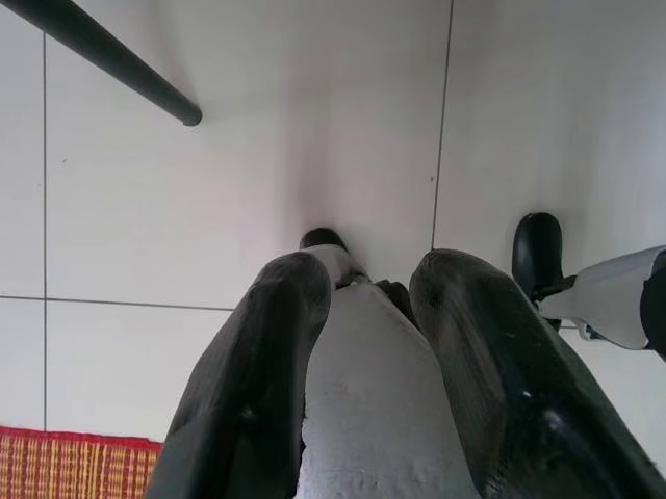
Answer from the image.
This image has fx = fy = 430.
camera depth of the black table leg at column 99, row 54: 36.9 centimeters
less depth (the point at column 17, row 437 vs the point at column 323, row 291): the point at column 323, row 291
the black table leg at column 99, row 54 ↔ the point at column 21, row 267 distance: 45.5 centimeters
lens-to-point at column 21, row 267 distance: 66.2 centimeters
